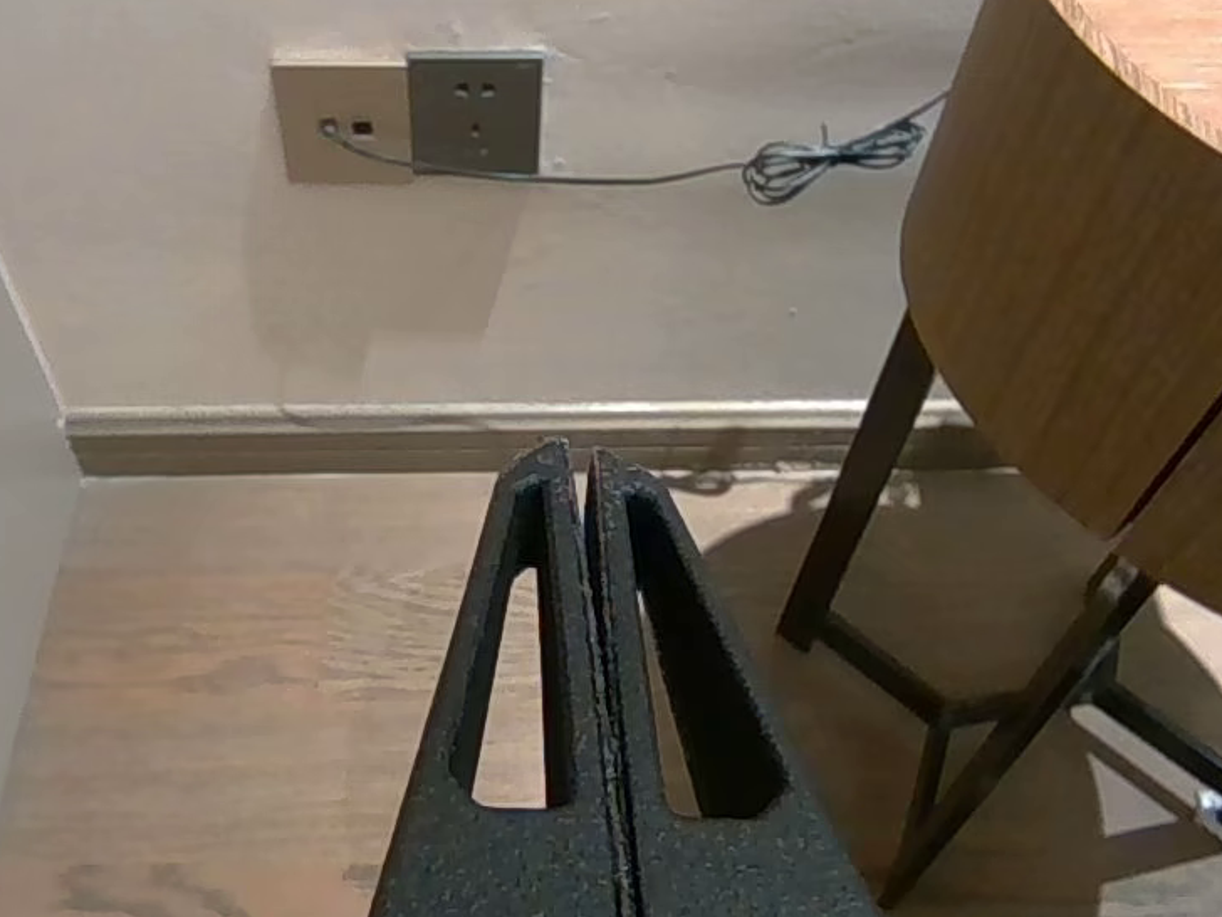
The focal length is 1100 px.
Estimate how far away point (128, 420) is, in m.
1.057
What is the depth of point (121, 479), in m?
1.110
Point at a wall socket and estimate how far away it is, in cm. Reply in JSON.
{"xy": [440, 110], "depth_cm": 78.3}
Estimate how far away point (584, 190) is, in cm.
83.7
